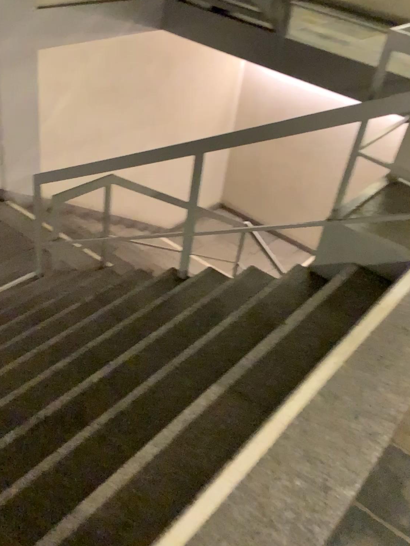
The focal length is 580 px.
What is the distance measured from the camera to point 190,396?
2.25 m

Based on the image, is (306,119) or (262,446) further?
(306,119)

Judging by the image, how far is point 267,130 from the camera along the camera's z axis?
2902mm

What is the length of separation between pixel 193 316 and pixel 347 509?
149 cm

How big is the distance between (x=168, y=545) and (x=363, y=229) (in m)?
1.97

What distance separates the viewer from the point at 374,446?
70.7 inches

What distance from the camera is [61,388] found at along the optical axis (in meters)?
2.59

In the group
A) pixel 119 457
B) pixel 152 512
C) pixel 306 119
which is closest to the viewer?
pixel 152 512

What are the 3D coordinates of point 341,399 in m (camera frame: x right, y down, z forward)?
(0.46, 0.42, 1.95)

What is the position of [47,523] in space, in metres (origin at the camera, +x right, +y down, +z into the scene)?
(-0.47, 0.75, 1.77)

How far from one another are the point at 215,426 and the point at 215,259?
1940mm

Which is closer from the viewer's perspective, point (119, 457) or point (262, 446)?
point (262, 446)

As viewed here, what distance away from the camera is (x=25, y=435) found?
7.44ft

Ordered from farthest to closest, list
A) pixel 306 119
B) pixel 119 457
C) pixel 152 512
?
1. pixel 306 119
2. pixel 119 457
3. pixel 152 512

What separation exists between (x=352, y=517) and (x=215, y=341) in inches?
44.3

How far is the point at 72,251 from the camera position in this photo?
4.78 m

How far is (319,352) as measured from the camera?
2.28m

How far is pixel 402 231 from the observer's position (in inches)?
116

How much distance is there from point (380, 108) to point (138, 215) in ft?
9.33

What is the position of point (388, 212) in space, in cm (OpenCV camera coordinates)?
(98, -32, 308)

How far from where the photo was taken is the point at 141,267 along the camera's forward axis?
4.14 meters

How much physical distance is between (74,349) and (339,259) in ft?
4.57
